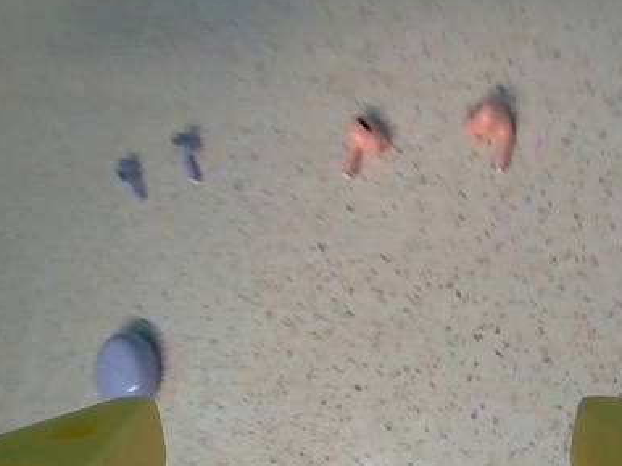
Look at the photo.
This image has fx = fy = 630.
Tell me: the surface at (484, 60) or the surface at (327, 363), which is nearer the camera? That would be the surface at (484, 60).
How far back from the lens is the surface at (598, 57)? About 255 millimeters.
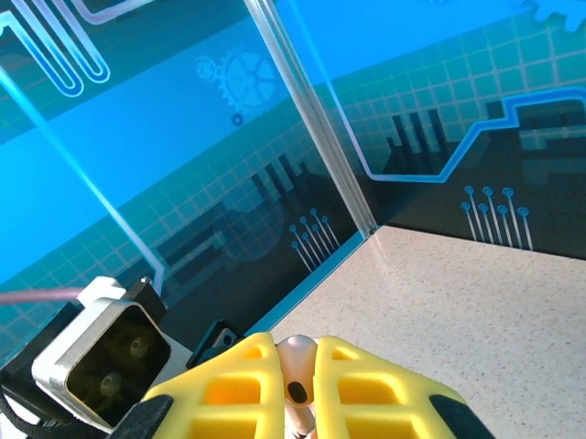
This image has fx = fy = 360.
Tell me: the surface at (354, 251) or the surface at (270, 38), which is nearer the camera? That would be the surface at (270, 38).
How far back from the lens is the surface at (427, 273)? About 736 millimeters.
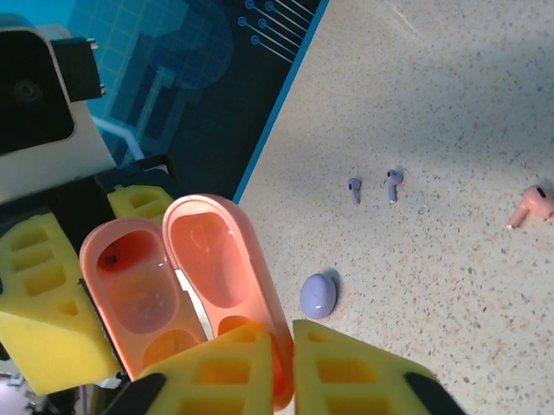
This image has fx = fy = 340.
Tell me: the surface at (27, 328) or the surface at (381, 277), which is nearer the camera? That would be the surface at (27, 328).
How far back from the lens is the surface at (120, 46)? About 637 millimeters.
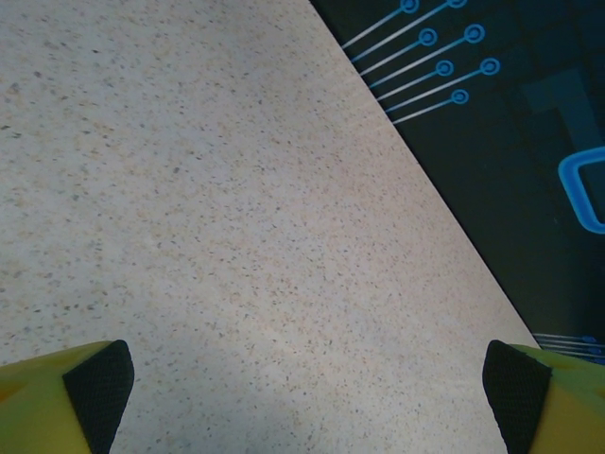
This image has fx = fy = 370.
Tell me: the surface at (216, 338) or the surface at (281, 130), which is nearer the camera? That would be the surface at (216, 338).
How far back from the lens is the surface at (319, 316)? About 350 millimeters.
